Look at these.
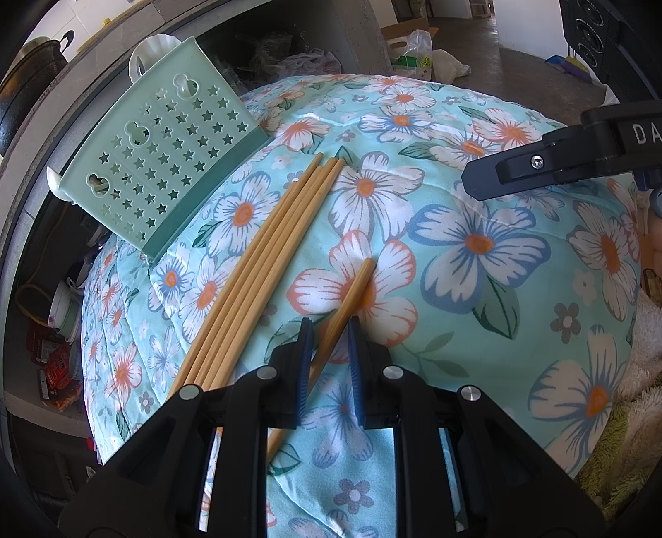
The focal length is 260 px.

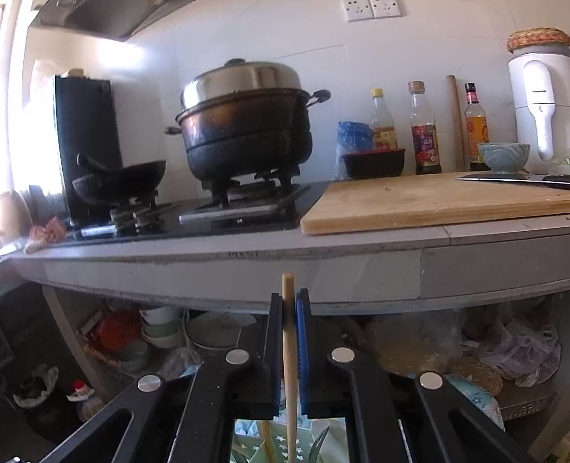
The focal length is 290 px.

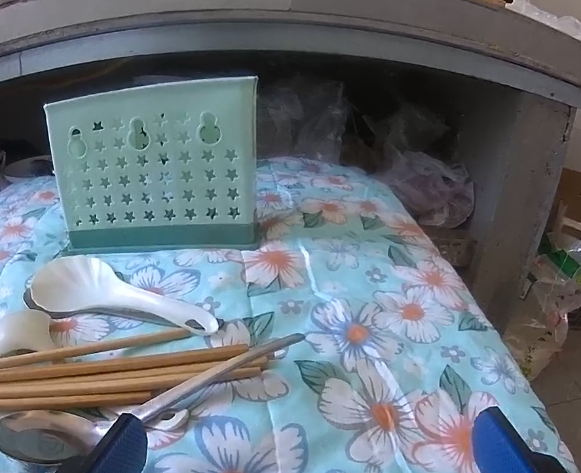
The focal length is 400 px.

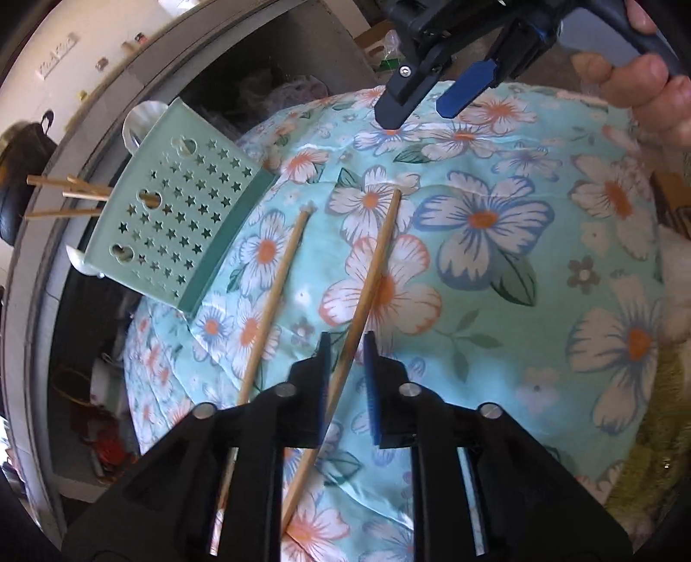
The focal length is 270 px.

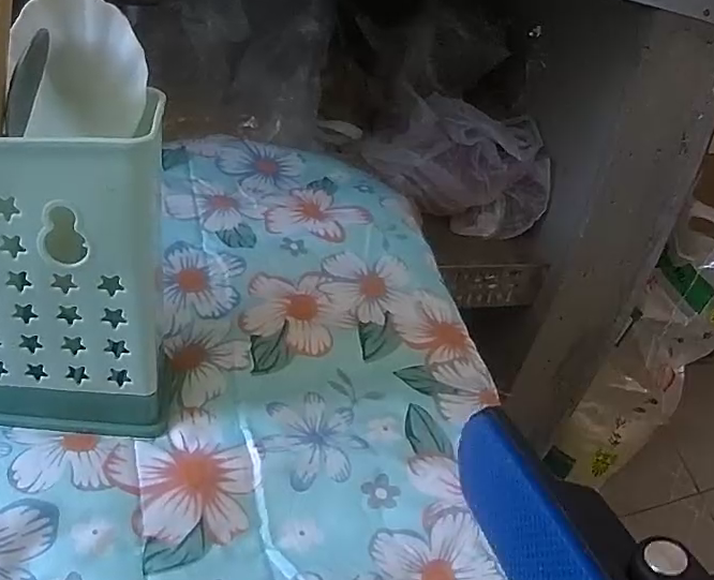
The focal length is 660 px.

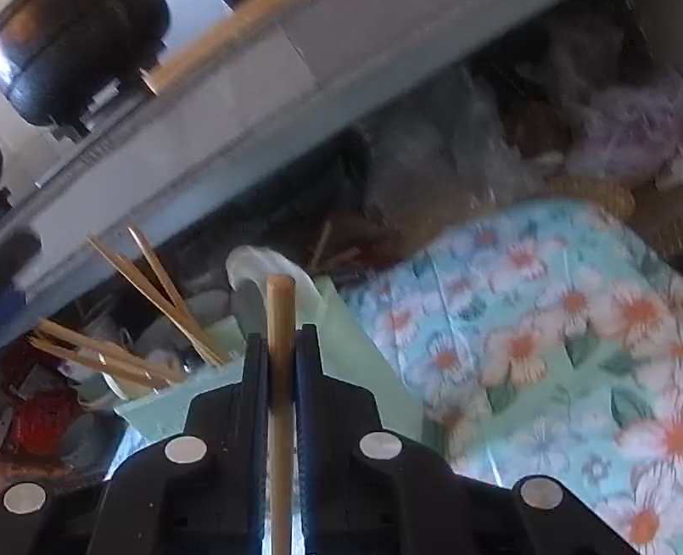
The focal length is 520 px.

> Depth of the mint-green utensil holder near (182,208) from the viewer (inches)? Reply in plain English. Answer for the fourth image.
From the lens, the mint-green utensil holder near (182,208) is about 8.9 inches away.
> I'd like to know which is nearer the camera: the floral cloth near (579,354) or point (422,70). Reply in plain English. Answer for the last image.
Between the floral cloth near (579,354) and point (422,70), the one that comes first in depth is the floral cloth near (579,354).
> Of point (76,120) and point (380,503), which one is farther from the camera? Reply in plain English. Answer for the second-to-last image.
Of point (380,503) and point (76,120), the one with the larger depth is point (380,503).
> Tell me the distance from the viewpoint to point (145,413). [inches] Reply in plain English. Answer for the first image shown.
The depth of point (145,413) is 4.8 inches.
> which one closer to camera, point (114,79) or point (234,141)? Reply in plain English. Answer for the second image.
Between point (114,79) and point (234,141), the one more in the foreground is point (234,141).
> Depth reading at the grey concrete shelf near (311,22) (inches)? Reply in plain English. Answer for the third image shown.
The grey concrete shelf near (311,22) appears at a camera distance of 18.2 inches.
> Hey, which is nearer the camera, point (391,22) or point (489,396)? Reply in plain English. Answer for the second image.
Between point (391,22) and point (489,396), the one that comes first in depth is point (489,396).
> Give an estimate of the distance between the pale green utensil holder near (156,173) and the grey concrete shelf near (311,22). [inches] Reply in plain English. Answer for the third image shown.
The Euclidean distance from the pale green utensil holder near (156,173) to the grey concrete shelf near (311,22) measures 11.5 inches.
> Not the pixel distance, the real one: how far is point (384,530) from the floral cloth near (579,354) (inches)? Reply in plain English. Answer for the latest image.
The vector from point (384,530) to the floral cloth near (579,354) has a length of 12.2 inches.
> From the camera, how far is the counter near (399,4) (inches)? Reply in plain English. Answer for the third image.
Relative to the camera, the counter near (399,4) sits at a depth of 17.3 inches.
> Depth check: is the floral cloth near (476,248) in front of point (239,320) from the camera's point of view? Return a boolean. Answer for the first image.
true
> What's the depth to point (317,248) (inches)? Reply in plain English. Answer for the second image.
Point (317,248) lies at roughly 11.8 inches from the camera.
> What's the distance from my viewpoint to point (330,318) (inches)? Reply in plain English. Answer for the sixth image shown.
The depth of point (330,318) is 11.5 inches.
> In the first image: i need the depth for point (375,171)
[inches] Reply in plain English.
The estimated depth of point (375,171) from the camera is 5.7 inches.
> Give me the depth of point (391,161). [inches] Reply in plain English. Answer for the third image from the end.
In camera coordinates, point (391,161) has a depth of 7.2 inches.
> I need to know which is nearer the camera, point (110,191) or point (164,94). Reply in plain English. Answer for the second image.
Between point (164,94) and point (110,191), the nearer to the camera turns out to be point (110,191).
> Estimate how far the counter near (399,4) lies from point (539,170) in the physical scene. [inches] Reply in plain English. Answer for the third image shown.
The distance from point (539,170) to the counter near (399,4) is 15.5 inches.
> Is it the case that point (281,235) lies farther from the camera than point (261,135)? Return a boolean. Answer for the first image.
false
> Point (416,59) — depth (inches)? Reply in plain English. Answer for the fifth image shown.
Point (416,59) lies at roughly 27.2 inches from the camera.
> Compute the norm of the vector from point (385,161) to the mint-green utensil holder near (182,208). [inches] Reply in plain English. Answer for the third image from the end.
The Euclidean distance from point (385,161) to the mint-green utensil holder near (182,208) measures 7.9 inches.
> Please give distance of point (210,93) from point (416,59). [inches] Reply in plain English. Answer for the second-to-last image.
The distance of point (210,93) from point (416,59) is about 9.3 inches.
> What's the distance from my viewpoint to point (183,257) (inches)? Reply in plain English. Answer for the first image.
From the lens, point (183,257) is about 7.0 inches away.
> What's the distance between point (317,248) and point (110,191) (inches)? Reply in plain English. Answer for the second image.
The straight-line distance between point (317,248) and point (110,191) is 23.8 inches.
